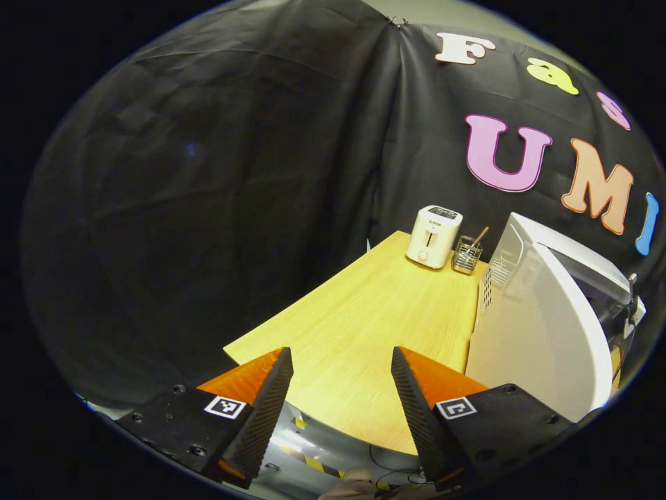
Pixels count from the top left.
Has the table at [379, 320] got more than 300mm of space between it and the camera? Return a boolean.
True
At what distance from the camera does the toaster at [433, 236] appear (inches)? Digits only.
22.0
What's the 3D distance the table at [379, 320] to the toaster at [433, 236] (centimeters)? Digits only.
31.7
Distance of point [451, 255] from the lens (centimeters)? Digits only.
66.3
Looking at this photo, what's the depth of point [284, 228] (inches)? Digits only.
22.5
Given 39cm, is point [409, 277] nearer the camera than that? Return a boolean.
False
